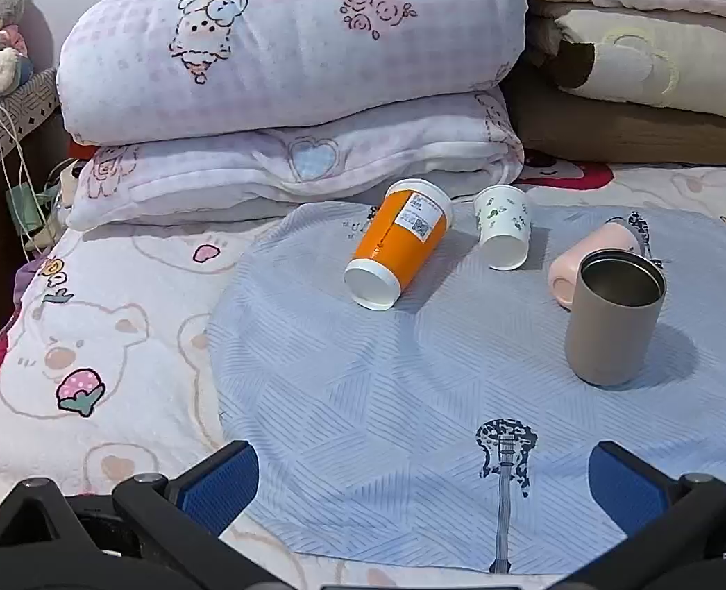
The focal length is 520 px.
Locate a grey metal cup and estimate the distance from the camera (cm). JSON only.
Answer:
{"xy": [615, 317], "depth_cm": 37.6}

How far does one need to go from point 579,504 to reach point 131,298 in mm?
566

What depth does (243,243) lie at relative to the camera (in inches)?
27.32

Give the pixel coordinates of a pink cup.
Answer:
[575,258]

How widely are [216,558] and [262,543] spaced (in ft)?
1.095

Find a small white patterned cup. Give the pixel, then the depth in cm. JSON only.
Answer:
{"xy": [504, 225], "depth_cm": 54.5}

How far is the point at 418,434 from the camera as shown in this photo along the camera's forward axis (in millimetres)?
425

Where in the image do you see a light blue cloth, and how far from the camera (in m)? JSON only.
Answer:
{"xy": [384, 397], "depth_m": 0.456}

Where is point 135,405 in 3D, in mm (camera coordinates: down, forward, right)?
(111, 495, -239)

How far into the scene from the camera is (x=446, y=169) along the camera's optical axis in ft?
2.186

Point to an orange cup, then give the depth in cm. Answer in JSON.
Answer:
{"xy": [402, 241], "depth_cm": 53.0}

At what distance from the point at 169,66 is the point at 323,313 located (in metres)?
0.369

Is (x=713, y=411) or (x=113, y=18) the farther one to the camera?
(x=113, y=18)

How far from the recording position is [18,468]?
43.1 centimetres

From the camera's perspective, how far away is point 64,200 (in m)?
1.158

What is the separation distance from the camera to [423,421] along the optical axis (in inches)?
17.01

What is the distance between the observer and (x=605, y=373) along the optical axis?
1.369 ft

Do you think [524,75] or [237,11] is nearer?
[237,11]

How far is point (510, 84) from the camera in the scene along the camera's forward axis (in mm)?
793

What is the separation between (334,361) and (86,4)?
4.210 ft

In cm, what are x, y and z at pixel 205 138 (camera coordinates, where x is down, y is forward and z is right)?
(-21.4, 66.5, -21.7)

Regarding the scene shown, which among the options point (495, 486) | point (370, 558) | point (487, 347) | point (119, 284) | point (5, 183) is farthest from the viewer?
point (5, 183)
